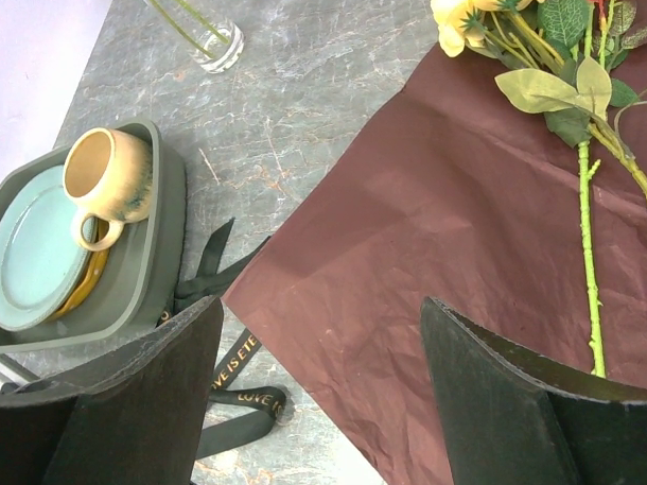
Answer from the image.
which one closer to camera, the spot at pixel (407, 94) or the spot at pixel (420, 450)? the spot at pixel (420, 450)
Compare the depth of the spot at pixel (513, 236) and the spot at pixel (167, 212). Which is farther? the spot at pixel (167, 212)
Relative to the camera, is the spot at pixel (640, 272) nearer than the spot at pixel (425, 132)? yes
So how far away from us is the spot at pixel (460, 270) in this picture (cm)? 31.8 cm
